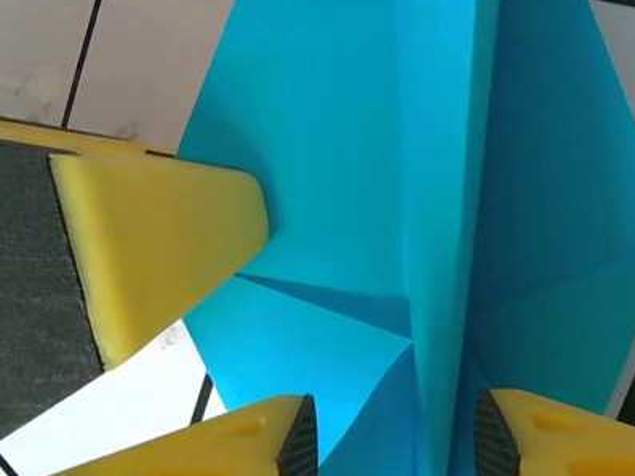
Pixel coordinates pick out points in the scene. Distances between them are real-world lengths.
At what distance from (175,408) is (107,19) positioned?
127 millimetres

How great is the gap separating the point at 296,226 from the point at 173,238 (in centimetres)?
2.5

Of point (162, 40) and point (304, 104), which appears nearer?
point (304, 104)

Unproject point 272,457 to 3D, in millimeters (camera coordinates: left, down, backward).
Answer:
(5, 25, -74)

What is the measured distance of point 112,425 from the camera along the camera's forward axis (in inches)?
8.14

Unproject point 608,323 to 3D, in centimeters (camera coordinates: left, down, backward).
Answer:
(-5.2, 1.5, -10.9)

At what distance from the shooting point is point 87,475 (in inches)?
2.84

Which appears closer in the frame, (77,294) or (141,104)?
(77,294)

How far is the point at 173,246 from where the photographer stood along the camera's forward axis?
0.110 metres

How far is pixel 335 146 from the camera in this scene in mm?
121

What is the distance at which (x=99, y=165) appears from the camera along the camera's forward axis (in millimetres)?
99

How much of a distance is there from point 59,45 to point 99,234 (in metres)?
0.160

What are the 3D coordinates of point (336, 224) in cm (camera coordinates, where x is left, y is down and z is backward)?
(-0.4, -0.3, -12.2)

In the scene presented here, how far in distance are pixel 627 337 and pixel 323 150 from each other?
0.065 meters

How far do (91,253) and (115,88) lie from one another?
12.6 cm

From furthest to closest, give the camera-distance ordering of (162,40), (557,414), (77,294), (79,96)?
(79,96)
(162,40)
(77,294)
(557,414)

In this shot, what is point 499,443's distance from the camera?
8.1cm

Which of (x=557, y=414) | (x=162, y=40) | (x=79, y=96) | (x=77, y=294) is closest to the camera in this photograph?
(x=557, y=414)

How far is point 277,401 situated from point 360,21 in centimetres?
7.1

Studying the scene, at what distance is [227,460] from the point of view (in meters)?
0.074

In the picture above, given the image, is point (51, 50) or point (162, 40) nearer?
point (162, 40)

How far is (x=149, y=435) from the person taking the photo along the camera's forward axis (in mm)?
196

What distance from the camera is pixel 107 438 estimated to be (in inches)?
8.20
